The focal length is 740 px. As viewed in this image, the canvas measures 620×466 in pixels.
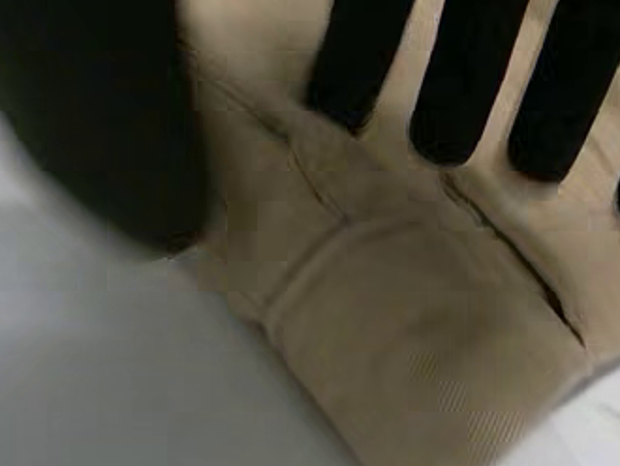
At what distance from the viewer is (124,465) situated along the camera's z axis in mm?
123

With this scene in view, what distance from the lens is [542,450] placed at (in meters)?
0.16

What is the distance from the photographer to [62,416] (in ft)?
0.41

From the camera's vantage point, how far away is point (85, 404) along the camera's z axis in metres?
0.13

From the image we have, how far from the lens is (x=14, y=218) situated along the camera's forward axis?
145 mm

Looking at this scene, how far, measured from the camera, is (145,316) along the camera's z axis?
0.14m

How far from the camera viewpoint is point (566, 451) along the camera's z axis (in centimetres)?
16.1

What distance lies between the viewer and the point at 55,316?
0.443 ft

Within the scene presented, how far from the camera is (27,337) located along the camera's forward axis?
0.13 metres
